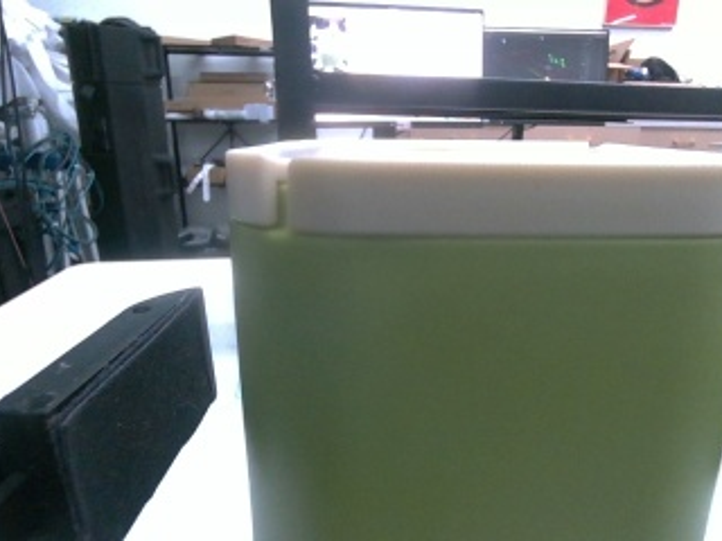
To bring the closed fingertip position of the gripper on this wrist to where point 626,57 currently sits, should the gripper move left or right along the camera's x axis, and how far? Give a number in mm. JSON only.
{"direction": "right", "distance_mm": 1485}

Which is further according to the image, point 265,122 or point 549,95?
point 265,122

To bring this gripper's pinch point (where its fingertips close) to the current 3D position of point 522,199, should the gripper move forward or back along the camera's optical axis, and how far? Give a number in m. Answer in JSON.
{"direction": "back", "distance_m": 0.070}

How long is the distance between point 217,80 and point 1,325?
2871 millimetres

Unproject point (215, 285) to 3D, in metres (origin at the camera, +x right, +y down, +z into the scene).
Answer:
(-0.122, 0.012, 0.423)

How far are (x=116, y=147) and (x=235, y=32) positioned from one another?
3.778ft

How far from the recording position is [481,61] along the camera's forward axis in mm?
1541

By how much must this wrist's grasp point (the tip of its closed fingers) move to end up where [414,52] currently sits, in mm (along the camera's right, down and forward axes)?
(147, -683, 1398)

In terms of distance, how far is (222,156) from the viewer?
3.152m

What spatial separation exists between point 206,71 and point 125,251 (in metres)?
1.343

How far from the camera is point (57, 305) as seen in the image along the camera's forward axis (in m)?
0.386

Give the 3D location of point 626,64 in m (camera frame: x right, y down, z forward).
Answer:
(1.532, -1.196, 2.713)

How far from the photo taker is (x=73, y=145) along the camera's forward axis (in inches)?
80.95

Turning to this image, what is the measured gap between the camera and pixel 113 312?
37.0 centimetres

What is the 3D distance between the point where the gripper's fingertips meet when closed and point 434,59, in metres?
1.575

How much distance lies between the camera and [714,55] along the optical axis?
2.882m

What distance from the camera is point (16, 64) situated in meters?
2.203

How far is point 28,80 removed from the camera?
7.109 feet

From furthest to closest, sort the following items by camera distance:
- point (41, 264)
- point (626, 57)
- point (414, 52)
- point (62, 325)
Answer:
point (626, 57), point (41, 264), point (414, 52), point (62, 325)

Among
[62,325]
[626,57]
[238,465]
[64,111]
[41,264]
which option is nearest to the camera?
[238,465]

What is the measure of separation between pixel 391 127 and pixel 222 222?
1.860 m

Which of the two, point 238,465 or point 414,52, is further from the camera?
point 414,52

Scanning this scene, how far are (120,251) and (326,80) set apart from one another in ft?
7.537

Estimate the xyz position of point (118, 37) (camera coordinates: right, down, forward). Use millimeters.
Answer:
(-967, -935, 2029)

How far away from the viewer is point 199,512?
17.8cm

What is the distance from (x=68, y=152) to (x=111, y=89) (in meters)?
0.307

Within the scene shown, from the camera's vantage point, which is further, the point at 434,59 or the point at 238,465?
the point at 434,59
